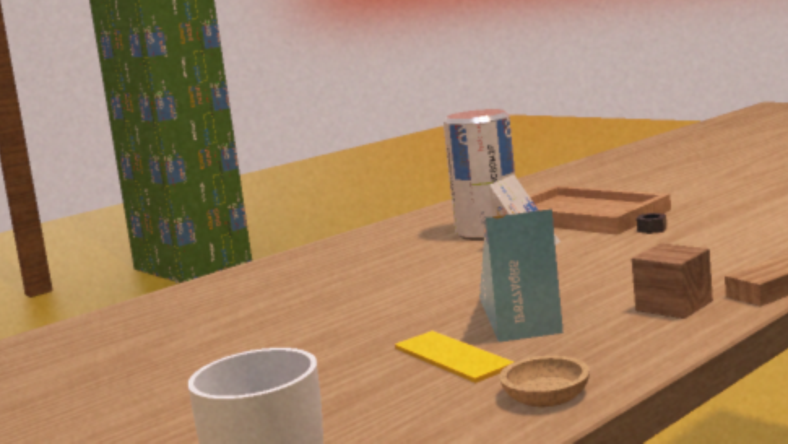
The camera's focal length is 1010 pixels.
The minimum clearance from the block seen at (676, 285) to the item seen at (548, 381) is 123 mm.
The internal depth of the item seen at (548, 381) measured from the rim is 11 mm.
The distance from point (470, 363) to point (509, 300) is 60 mm.
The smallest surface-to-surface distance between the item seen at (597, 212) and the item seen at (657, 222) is 8 mm.
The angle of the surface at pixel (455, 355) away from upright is 90 deg.
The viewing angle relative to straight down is 77 deg.
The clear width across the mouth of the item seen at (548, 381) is 47 mm.
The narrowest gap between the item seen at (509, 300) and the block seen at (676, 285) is 60 mm.
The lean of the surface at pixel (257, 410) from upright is 1 deg.
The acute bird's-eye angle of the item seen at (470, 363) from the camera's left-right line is 57 deg.
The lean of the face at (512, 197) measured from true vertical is 35 deg.
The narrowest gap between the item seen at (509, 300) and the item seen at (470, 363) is 22 mm.
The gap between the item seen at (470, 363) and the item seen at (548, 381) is 22 mm.
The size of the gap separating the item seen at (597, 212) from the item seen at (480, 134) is 5 mm.
